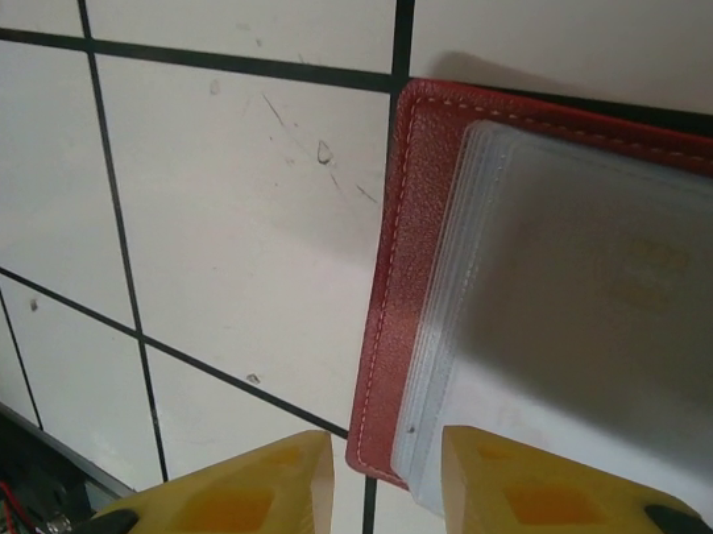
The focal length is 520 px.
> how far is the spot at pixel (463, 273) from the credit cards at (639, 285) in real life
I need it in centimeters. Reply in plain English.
Straight-line distance, the credit cards at (639, 285) to the spot at pixel (463, 273): 3.2 cm.
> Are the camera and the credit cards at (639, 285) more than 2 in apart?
Yes
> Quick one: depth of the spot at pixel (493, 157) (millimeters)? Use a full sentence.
The spot at pixel (493, 157) lies at roughly 91 mm from the camera.
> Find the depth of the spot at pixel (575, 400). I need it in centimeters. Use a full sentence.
The spot at pixel (575, 400) has a depth from the camera of 9.8 cm.
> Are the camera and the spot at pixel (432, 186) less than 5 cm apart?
No
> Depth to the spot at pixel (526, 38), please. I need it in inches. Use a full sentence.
From the lens, the spot at pixel (526, 38) is about 3.5 in away.
